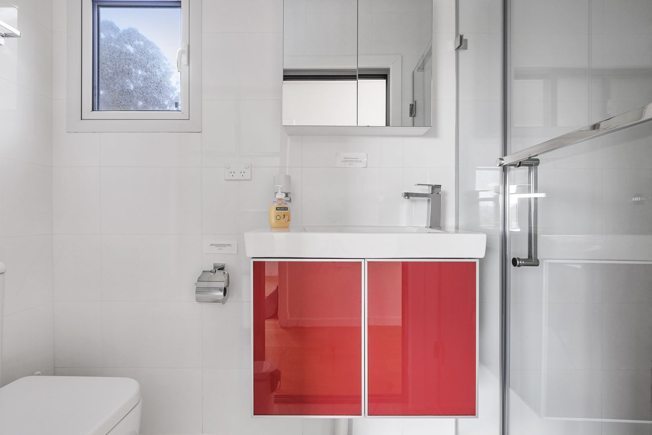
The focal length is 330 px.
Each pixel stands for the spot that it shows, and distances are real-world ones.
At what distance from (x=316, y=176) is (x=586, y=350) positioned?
1059 mm

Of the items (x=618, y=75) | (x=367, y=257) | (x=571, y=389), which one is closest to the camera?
(x=618, y=75)

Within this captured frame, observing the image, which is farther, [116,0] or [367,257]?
[116,0]

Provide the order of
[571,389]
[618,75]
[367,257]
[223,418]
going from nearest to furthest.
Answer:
[618,75] → [571,389] → [367,257] → [223,418]

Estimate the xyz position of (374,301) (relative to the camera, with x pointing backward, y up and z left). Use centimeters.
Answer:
(-110, -27, -16)

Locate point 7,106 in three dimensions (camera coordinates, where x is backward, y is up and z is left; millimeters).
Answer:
(-1250, 417, 1192)

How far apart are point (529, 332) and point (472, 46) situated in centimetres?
107

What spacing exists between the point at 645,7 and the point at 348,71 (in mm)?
886

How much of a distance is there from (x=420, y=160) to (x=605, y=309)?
35.0 inches

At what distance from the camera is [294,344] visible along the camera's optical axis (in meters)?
1.10

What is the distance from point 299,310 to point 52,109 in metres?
1.41

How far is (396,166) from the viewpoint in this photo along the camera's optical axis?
1463 millimetres

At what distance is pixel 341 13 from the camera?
52.2 inches

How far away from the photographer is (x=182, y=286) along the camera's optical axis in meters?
1.46

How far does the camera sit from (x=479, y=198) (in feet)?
4.11

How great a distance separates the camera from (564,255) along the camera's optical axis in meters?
0.85

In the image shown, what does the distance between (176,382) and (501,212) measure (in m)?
1.48

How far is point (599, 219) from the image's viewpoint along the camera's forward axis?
729 millimetres

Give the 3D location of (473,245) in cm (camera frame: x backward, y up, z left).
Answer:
(-109, -9, -48)

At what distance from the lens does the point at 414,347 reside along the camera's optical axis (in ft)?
3.58

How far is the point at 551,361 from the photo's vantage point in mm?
888

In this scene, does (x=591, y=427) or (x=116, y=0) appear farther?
(x=116, y=0)
